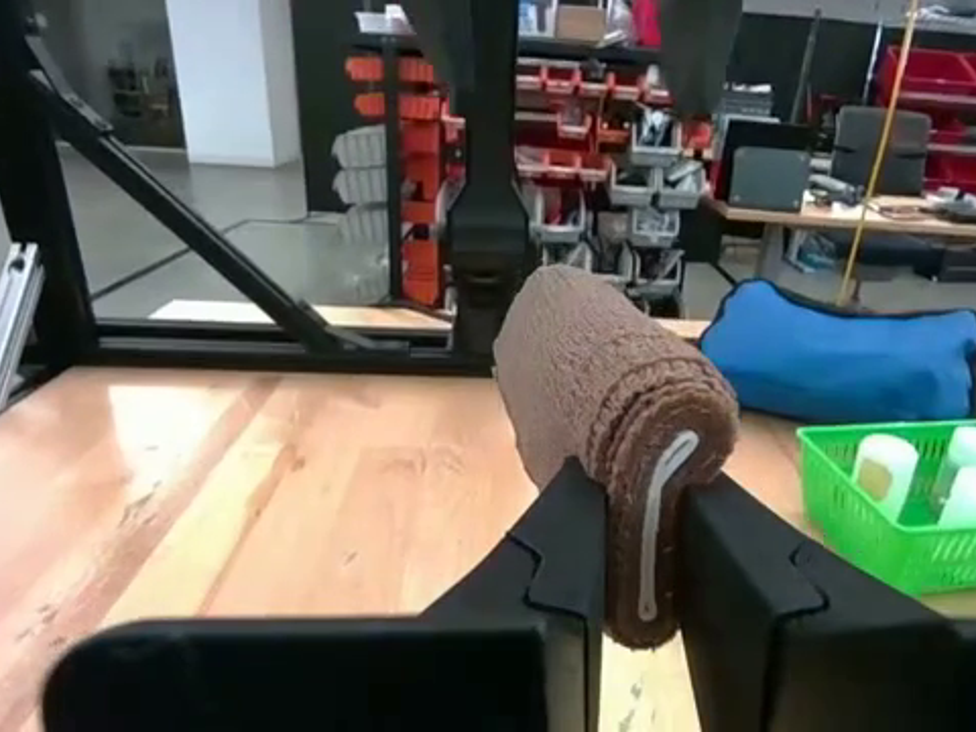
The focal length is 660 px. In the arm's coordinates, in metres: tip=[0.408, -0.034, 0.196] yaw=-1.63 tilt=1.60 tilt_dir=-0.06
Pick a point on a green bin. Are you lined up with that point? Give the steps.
Green bin: at (970, 533)
Spot straight below the gripper: (630, 479)
Gap right in the image ≈ 0.215 m
Gap up in the image ≈ 0.203 m (as if seen from straight overhead; perspective puts the point's pixel below the landing spot)
Image right, in the arm's axes = (cos(yaw), sin(yaw)) = (cos(-1.63), sin(-1.63)) = (-0.059, -0.998)
Image up, in the arm's axes = (-sin(yaw), cos(yaw)) = (0.998, -0.059)
Move = gap right * image right + gap up * image up = 0.215 * (-0.059, -0.998) + 0.203 * (0.998, -0.059) = (0.190, -0.227) m
New position = tip + move = (0.408, -0.034) + (0.190, -0.227) = (0.598, -0.261) m
Distance to move = sqrt(0.190^2 + (-0.227)^2) = 0.296 m
Lined up (within 0.02 m)? 0.296 >= 0.02, so no
